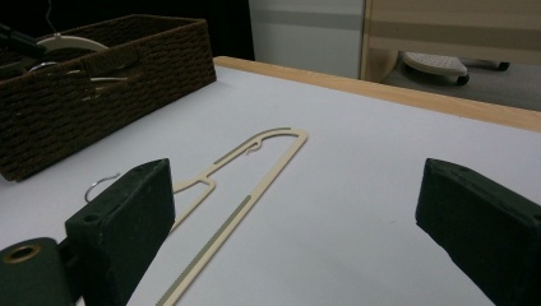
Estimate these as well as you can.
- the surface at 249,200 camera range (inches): 11.8
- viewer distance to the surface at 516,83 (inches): 61.1
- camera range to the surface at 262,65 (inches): 26.0
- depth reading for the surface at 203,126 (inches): 17.2
